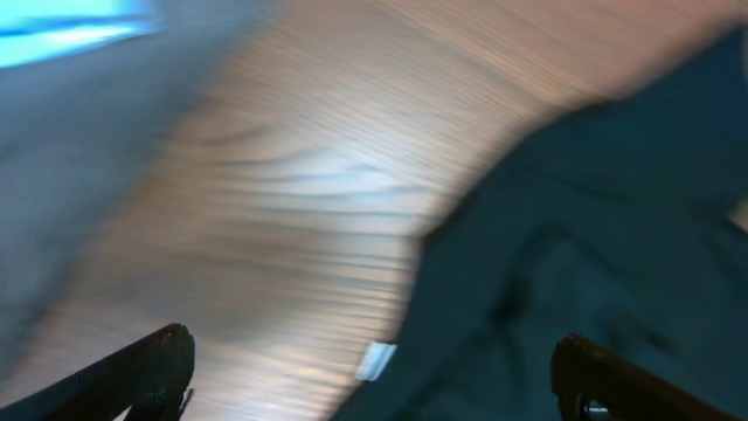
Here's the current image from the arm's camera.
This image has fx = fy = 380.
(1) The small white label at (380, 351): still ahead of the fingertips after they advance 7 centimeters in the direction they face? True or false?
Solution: True
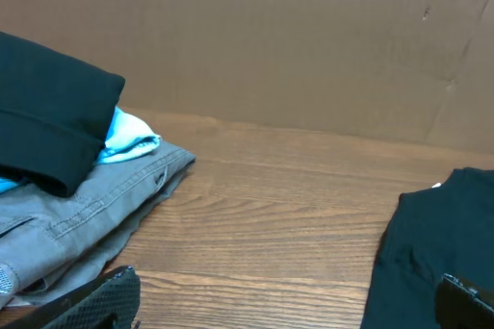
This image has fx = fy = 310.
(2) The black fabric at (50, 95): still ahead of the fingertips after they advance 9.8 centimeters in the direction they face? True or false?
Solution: True
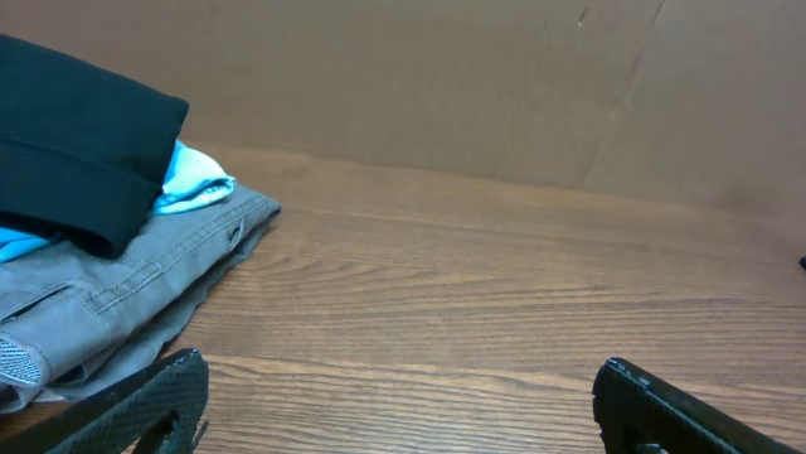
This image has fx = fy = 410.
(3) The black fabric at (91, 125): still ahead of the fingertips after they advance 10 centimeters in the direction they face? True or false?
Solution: True
